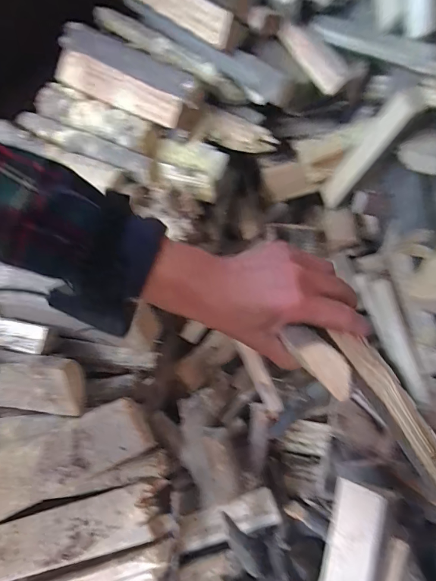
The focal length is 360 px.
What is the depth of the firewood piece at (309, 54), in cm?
49.8
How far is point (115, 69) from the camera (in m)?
0.466
